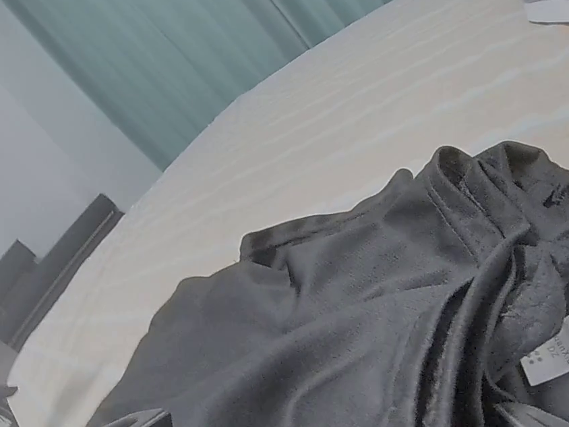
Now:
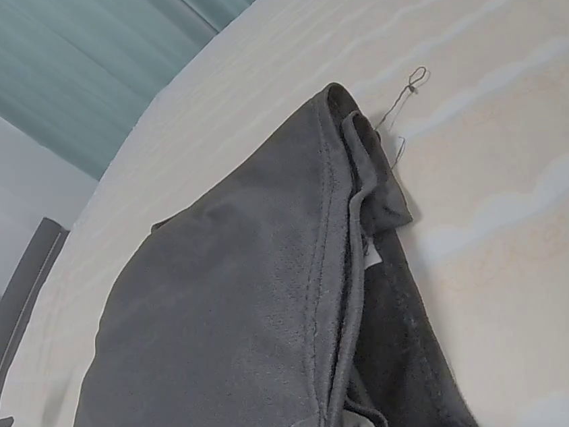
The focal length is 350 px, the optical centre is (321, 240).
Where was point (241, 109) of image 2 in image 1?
[355, 122]
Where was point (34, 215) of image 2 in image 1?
[91, 189]
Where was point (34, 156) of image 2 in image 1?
[104, 132]
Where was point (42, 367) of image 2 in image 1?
[68, 348]
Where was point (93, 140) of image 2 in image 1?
[164, 131]
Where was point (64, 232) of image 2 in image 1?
[117, 213]
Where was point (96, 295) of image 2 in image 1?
[146, 289]
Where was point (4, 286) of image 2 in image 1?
[46, 250]
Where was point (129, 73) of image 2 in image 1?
[213, 72]
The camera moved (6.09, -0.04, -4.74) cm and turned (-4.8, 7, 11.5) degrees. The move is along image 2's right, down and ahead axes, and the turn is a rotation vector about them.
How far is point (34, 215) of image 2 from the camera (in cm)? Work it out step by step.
Same point in image 1: (91, 189)
Lens distortion: too large to triangulate
Depth ~ 200.2 cm
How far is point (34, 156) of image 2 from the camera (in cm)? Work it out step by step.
Same point in image 1: (104, 132)
Lens distortion: too large to triangulate
Depth ~ 202.6 cm
